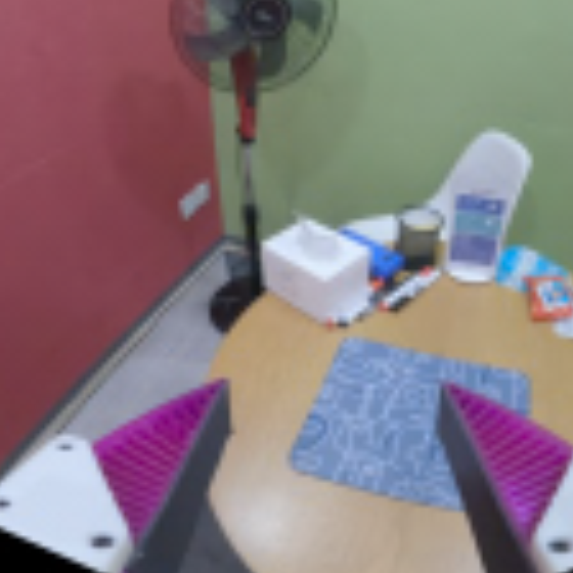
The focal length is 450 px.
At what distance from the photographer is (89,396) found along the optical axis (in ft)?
4.901

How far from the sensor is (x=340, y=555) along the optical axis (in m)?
0.437

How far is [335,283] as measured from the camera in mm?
694

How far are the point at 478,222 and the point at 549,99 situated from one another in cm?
81.7

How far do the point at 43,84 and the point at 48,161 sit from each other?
220mm

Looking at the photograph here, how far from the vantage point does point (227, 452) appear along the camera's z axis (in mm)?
553

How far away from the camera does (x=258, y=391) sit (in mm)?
631

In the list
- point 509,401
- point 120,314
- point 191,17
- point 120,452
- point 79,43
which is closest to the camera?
point 120,452

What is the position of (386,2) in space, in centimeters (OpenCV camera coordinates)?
(30.7, -90.6, 120.4)

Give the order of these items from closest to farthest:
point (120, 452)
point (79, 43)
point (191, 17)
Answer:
point (120, 452)
point (191, 17)
point (79, 43)

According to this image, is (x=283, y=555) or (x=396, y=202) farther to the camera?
(x=396, y=202)

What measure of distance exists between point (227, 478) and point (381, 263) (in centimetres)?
45.9

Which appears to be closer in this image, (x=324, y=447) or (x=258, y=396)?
(x=324, y=447)

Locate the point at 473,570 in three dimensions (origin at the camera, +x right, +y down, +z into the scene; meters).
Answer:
(0.196, 0.334, 0.397)

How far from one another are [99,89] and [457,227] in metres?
1.100

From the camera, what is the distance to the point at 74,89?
1099 mm

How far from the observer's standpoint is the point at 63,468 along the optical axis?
0.092 m

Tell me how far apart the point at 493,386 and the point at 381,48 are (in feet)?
3.862

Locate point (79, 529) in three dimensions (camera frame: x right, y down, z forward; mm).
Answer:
(-42, 50, 72)

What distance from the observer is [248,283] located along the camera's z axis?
1714 mm

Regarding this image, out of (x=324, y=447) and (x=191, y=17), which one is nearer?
(x=324, y=447)

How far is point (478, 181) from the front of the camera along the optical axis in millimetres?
1186

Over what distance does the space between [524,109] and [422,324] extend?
0.974 m
